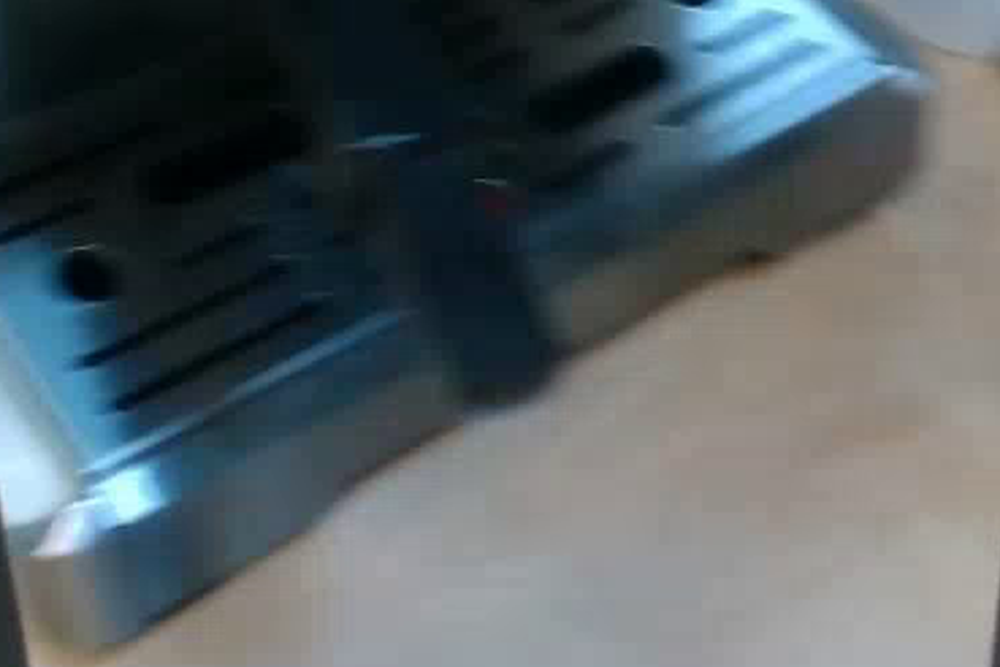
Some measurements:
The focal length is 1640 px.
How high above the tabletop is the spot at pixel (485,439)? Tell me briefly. Its height is 0.000 m.
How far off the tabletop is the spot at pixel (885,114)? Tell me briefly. Its height is 0.048 m.
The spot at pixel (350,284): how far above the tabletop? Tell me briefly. Its height is 0.054 m.
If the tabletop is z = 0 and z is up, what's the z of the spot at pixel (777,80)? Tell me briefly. It's 0.054 m up.
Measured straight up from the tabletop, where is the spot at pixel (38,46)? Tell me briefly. It's 0.085 m up.
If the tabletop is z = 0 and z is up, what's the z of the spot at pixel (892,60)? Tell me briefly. Its height is 0.055 m.
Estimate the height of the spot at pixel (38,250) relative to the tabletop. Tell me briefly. Its height is 0.054 m.
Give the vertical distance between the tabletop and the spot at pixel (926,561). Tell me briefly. Its height is 0.000 m.
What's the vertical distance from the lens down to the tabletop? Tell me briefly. It's 0.406 m up.
